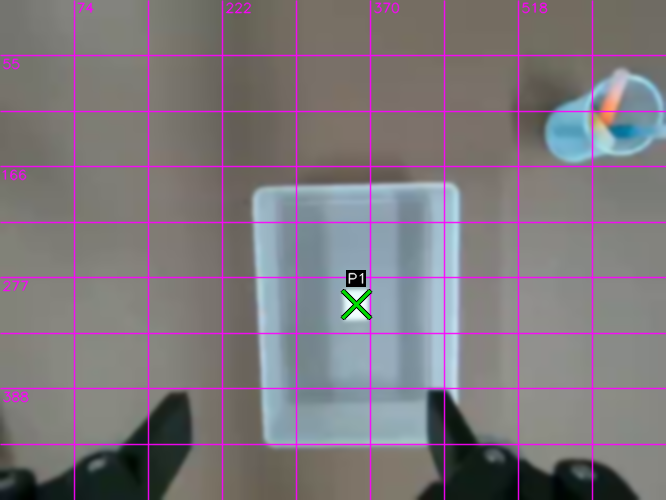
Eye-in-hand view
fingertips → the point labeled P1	423mm
